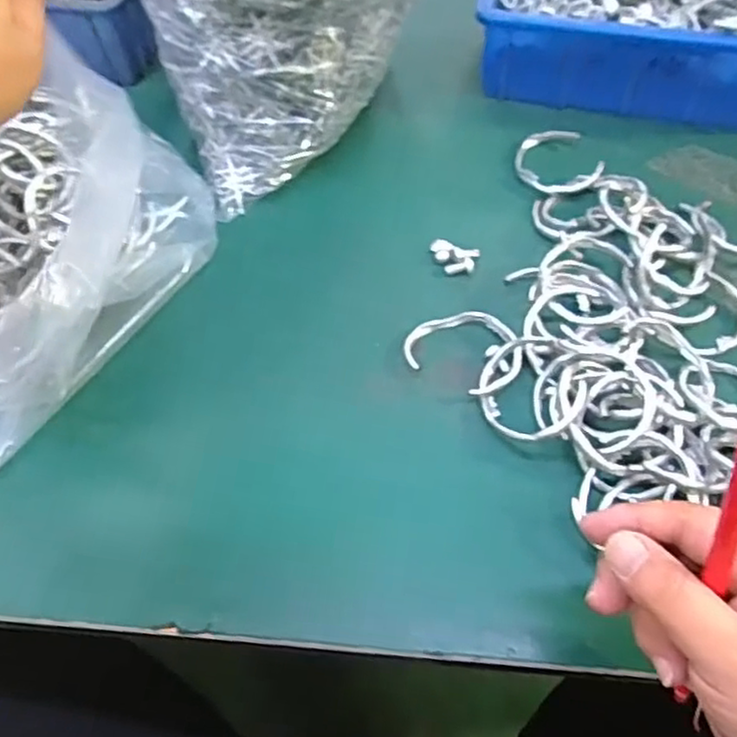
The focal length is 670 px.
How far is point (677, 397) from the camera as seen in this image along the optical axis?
35.2cm

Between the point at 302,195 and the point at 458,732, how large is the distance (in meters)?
0.730

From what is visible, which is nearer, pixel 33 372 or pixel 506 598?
pixel 506 598

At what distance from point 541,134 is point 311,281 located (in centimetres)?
21.0

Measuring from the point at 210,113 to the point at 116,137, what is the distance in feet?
0.234

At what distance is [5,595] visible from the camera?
35.9cm

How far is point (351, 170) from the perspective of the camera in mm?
498

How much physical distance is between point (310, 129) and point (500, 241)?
0.494ft

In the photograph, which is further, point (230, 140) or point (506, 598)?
point (230, 140)

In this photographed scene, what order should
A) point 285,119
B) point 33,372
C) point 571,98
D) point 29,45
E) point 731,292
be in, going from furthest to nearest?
point 571,98
point 285,119
point 731,292
point 33,372
point 29,45

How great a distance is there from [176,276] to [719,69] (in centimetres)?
39.8

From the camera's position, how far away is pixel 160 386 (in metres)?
0.403

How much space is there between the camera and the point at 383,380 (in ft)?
1.308

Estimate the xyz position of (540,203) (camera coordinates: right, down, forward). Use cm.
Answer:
(11.9, -11.4, 46.6)

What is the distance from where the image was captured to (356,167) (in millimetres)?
500

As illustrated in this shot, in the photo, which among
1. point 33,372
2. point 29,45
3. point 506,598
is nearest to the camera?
point 29,45

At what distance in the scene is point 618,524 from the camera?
0.849 feet

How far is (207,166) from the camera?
1.610ft

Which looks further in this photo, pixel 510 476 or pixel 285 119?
pixel 285 119

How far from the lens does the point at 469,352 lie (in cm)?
39.8

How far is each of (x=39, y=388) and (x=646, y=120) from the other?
45.4 cm

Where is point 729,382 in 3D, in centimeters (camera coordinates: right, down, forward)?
(20.9, 0.8, 38.6)

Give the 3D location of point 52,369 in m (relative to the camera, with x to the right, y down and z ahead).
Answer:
(-0.170, 0.001, 0.368)
